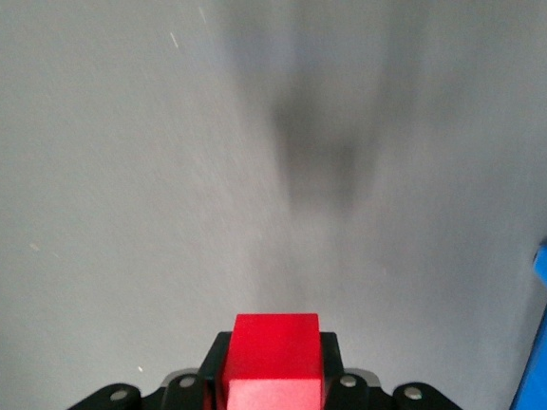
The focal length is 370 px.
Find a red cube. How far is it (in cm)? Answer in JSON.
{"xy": [273, 374], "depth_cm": 12.4}
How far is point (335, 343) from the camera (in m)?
0.148
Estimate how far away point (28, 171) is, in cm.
19.5
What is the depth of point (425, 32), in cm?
16.2
